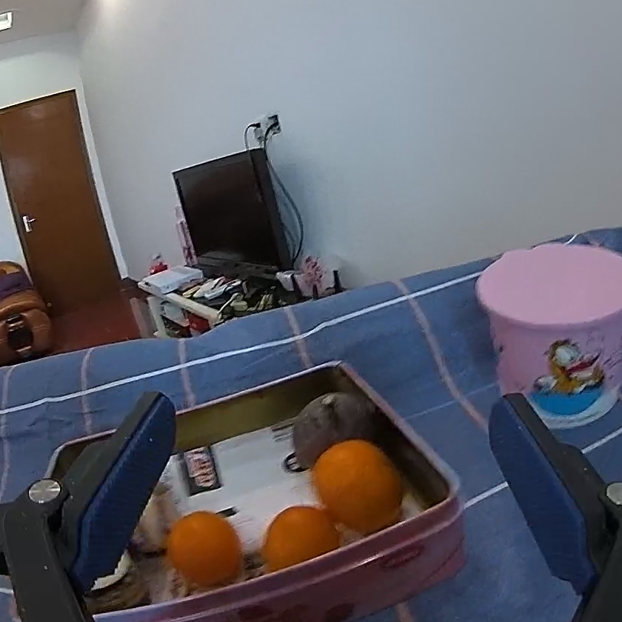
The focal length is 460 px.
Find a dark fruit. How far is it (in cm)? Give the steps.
Position in the image: (332, 421)
Endpoints: (293, 441), (373, 405)
Apparent size = √((373 − 293)² + (441 − 405)²) = 88 px
Real size ≈ 4.8 cm
Distance = focal length × real size ÷ apparent size = 460 × 4.8 ÷ 88 = 25.1 cm
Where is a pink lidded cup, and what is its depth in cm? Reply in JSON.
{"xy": [561, 333], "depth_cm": 21.0}
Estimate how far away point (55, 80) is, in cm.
356.5
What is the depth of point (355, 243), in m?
1.492
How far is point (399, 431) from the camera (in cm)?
20.9
